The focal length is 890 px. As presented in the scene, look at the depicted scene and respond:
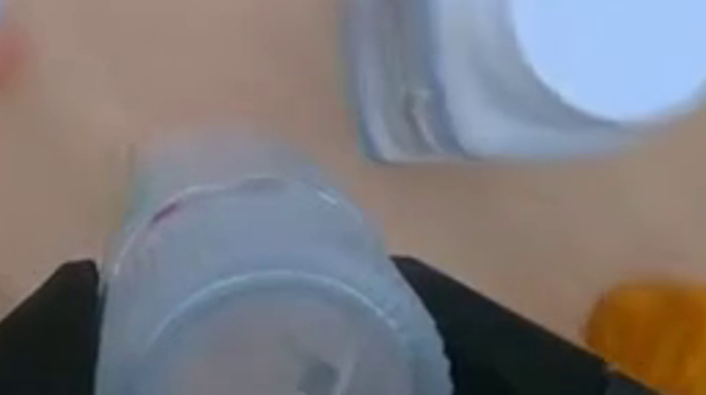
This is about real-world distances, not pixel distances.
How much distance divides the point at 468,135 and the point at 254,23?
6.6 centimetres

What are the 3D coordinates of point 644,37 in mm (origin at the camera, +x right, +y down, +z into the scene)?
(44, -26, 151)

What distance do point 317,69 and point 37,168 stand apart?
71mm

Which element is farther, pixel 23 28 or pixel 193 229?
pixel 23 28

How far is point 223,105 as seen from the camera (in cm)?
21.0

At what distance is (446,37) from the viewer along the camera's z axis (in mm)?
169

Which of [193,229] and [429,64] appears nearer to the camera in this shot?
[193,229]

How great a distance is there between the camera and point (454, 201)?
0.763 feet

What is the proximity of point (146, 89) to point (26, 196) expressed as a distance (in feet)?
0.124

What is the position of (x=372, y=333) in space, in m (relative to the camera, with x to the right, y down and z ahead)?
(0.001, 0.011, 0.078)

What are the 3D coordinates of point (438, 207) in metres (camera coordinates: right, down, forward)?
(0.020, 0.002, 0.231)

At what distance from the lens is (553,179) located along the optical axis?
0.790 feet

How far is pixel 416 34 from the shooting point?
17.9 cm

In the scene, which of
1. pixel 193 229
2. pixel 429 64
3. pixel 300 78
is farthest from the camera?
pixel 300 78

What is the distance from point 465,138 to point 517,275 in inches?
2.93

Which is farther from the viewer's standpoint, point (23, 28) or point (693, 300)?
point (693, 300)

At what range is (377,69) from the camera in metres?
0.201

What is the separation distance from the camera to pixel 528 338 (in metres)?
0.091

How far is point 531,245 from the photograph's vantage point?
240 millimetres

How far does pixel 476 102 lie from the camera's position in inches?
6.62

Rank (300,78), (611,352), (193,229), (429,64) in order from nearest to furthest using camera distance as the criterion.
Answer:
1. (193,229)
2. (429,64)
3. (300,78)
4. (611,352)
